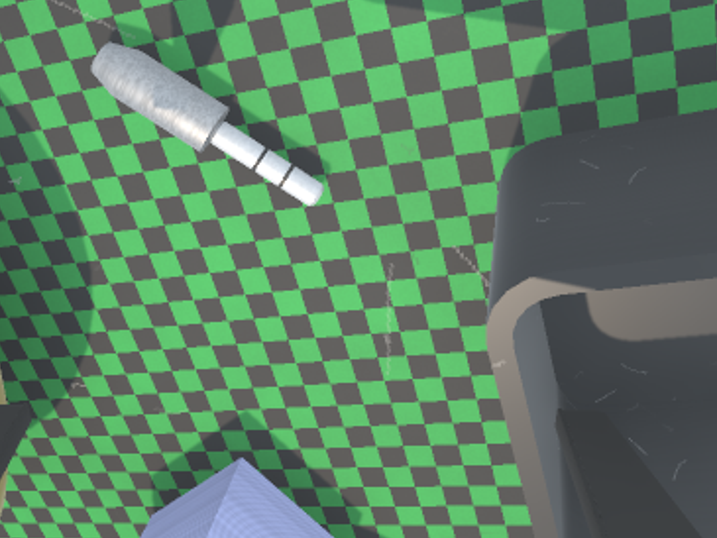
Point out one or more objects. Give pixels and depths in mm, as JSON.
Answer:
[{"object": "plug", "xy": [193, 116], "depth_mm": 176}]

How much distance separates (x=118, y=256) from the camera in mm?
218

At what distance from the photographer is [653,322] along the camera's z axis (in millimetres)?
192

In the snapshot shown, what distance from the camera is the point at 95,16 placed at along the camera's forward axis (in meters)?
0.18

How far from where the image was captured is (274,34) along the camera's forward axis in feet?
0.57

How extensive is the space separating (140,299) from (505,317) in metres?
0.13

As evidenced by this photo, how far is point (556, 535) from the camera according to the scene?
0.526 feet

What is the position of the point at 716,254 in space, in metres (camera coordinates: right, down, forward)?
(0.055, -0.003, 0.121)

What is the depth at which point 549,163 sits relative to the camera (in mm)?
163

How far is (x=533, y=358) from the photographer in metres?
0.17

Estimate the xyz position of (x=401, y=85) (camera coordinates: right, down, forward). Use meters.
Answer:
(0.010, -0.042, 0.175)

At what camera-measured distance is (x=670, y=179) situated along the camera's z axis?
14.4 cm
